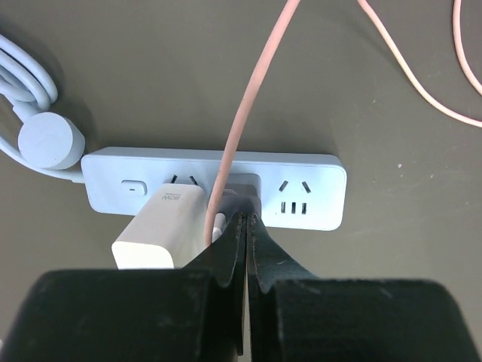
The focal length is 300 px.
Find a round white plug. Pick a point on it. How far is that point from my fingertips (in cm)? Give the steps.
Where the fingertips would meet: at (246, 219), depth ≈ 14.9 cm
Round white plug: at (50, 139), depth ≈ 18.8 cm
Ahead = object depth - fingertip depth = 18.8 - 14.9 = 3.9 cm
Right of the fingertips ≈ -12.7 cm
Down from the fingertips ≈ -4.6 cm
Total distance = √(ahead² + right² + down²) = √(3.9² + (-12.7)² + (-4.6)²) = 14.1 cm
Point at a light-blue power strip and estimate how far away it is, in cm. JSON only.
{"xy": [301, 176], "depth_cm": 17.2}
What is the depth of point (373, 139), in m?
0.18
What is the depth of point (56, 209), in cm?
24.9
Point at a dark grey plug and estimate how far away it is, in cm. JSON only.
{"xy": [242, 193], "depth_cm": 15.7}
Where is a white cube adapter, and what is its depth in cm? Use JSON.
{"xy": [163, 226], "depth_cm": 14.6}
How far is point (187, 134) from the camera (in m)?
0.20
